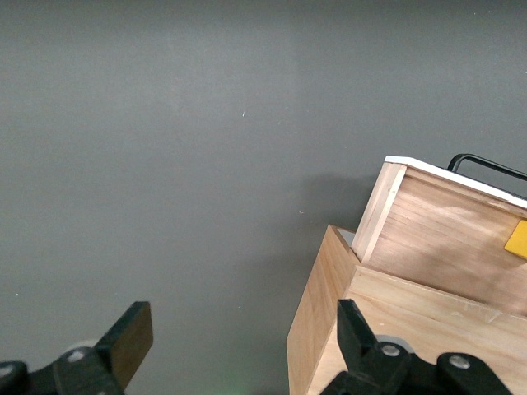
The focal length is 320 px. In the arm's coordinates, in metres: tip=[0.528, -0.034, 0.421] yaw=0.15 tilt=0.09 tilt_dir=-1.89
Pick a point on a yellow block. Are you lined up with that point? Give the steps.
Yellow block: pixel (513, 247)
Where the gripper would land: (269, 196)
Gap right in the picture ≈ 0.341 m
Gap up in the picture ≈ -0.054 m
Picture right, in the arm's axes = (cos(yaw), sin(yaw)) = (cos(0.15), sin(0.15)) = (0.989, 0.149)
Picture up, in the arm's axes = (-sin(yaw), cos(yaw)) = (-0.149, 0.989)
Move = gap right * picture right + gap up * picture up = 0.341 * (0.989, 0.149) + (-0.054) * (-0.149, 0.989) = (0.345, -0.003) m
New position = tip + move = (0.528, -0.034) + (0.345, -0.003) = (0.873, -0.037) m
Length of the move = sqrt(0.345^2 + (-0.003)^2) = 0.345 m
Lined up (within 0.02 m)? 0.345 >= 0.02, so no
